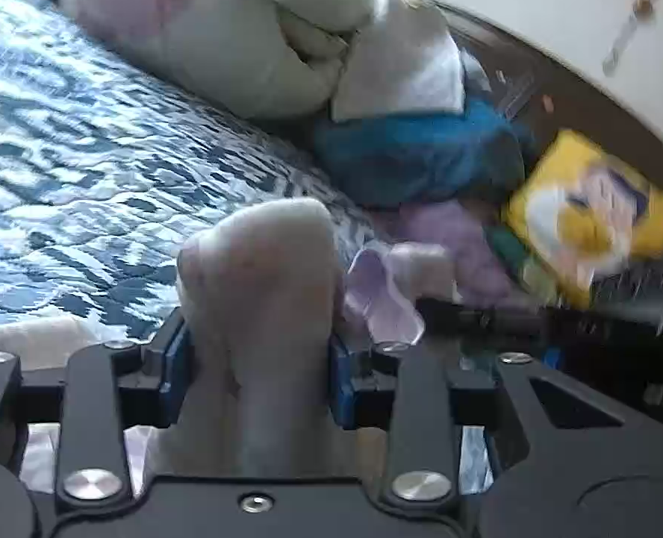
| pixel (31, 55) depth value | 22.9in |
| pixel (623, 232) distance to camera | 39.5in |
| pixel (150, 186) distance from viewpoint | 20.0in |
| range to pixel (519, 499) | 2.4in |
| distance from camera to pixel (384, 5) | 43.3in |
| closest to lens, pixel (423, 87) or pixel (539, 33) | pixel (423, 87) |
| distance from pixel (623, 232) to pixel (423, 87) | 20.1in |
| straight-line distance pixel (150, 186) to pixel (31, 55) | 10.9in |
